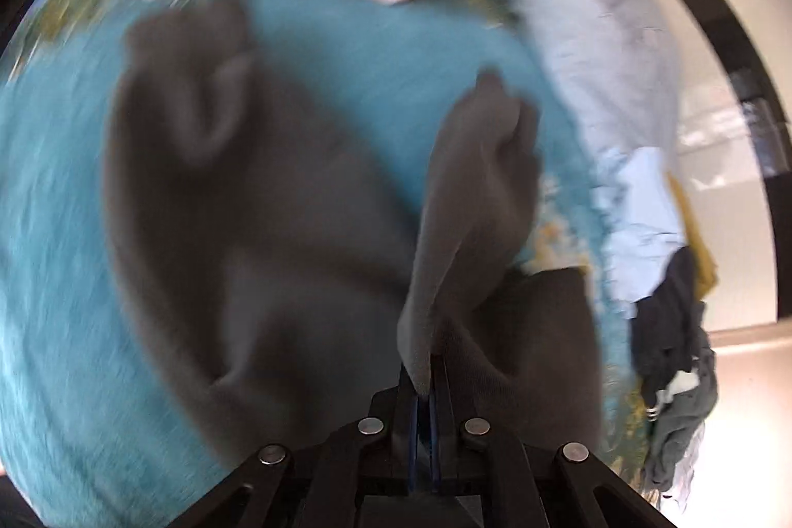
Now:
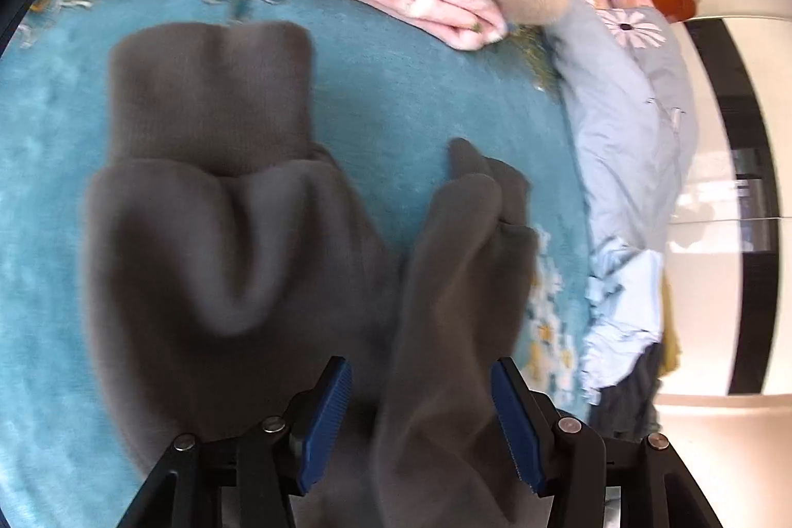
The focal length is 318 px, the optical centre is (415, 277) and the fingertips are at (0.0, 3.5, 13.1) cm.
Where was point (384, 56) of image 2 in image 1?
[322, 16]
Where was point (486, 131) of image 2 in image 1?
[437, 57]
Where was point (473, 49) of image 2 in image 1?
out of view
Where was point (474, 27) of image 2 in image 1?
out of view
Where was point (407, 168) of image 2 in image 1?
[356, 84]
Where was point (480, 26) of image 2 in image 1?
out of view
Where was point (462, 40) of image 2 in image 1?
out of view
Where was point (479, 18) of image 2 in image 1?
out of view
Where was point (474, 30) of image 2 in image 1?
out of view
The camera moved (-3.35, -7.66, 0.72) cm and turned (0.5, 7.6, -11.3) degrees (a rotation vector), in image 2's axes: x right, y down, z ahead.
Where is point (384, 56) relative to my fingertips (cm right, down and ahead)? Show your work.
Match in image 1: (322, 16)
Lens distortion: too large to triangulate
Estimated depth ≈ 16.4 cm
Right of the camera ≈ -2.0 cm
Down from the camera ≈ -14.0 cm
From the fingertips = (right, down, depth) − fingertips = (-2.0, -14.0, 16.4) − (0.0, 3.5, 13.1) = (-2.0, -17.5, 3.3) cm
Between the fingers? no
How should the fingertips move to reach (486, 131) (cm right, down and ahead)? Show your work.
Match in image 1: (437, 57)
Lens distortion: too large to triangulate
Estimated depth ≈ 23.9 cm
Right of the camera ≈ 5.9 cm
Down from the camera ≈ -12.1 cm
From the fingertips = (right, down, depth) − fingertips = (5.9, -12.1, 23.9) − (0.0, 3.5, 13.1) = (5.9, -15.6, 10.8) cm
Between the fingers? no
